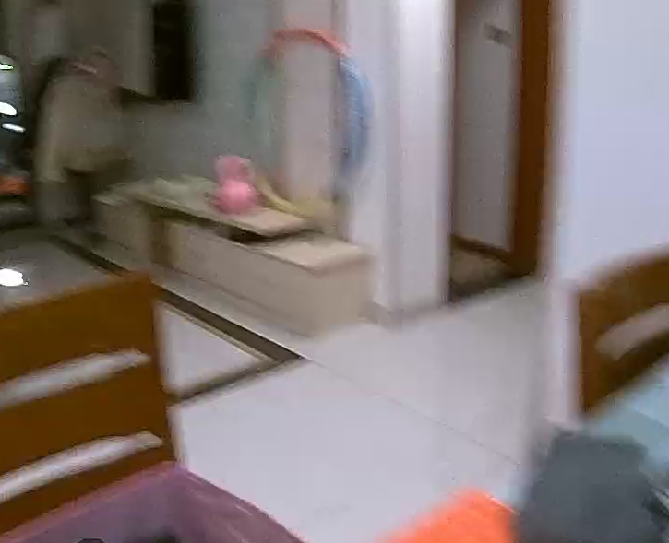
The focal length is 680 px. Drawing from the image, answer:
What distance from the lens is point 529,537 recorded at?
20.46 inches

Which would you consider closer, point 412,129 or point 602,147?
point 602,147

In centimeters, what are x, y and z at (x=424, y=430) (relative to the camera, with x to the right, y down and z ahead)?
(30.5, 53.5, 228.6)

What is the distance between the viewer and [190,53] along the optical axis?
3884 mm

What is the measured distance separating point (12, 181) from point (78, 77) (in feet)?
2.837

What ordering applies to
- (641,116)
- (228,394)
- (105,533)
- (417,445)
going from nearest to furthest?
(105,533), (641,116), (417,445), (228,394)

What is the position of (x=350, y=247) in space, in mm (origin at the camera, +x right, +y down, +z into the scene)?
(70, -109, 3119)

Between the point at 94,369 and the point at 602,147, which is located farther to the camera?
the point at 602,147

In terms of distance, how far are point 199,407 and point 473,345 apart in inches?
48.14

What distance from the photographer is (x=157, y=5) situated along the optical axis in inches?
157.40

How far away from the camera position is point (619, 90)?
1.185 m

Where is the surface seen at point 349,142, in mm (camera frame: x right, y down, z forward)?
(64, -571, 3004)

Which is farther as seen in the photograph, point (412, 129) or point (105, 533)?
point (412, 129)

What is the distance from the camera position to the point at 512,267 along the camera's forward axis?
3875 mm

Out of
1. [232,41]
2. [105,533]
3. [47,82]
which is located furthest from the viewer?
[47,82]

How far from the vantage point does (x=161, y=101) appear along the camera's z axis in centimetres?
413.7

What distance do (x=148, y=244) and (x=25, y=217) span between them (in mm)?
1349

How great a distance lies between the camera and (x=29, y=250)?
14.818ft

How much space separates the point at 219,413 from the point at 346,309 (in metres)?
0.846

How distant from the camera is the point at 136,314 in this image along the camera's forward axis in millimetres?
878

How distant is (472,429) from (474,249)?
188.9 centimetres

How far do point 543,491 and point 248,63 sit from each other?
3246mm

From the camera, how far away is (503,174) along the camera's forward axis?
3843mm
